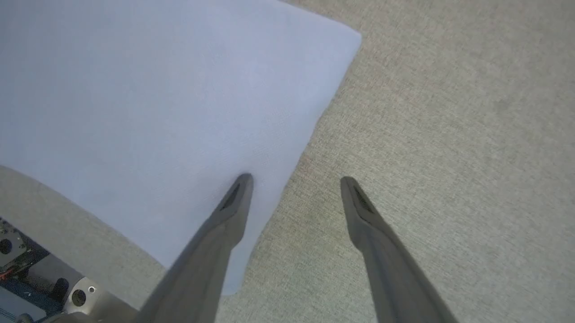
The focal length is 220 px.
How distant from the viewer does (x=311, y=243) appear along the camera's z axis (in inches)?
5.37

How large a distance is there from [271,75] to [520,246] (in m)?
0.193

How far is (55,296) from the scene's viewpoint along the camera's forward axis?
1.152ft

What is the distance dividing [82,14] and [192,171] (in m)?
0.117

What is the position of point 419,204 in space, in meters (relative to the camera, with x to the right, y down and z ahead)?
(0.081, 0.027, 0.135)

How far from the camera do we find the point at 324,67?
0.415 ft

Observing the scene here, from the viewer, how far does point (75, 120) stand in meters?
0.129

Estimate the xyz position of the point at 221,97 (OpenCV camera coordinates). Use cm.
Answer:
(-3.7, -3.5, 12.4)

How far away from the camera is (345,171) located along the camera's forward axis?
0.135 meters

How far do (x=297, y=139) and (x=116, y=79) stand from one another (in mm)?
111

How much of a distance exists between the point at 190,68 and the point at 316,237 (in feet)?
0.401

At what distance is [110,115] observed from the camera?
128 millimetres

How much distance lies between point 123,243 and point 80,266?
0.044 m

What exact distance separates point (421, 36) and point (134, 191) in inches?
7.99

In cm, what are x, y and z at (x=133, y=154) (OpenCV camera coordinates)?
(-9.2, -0.3, 13.1)

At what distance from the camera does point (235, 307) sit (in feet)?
0.468

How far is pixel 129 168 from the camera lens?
0.429 feet

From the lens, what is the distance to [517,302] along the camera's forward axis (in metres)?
0.137
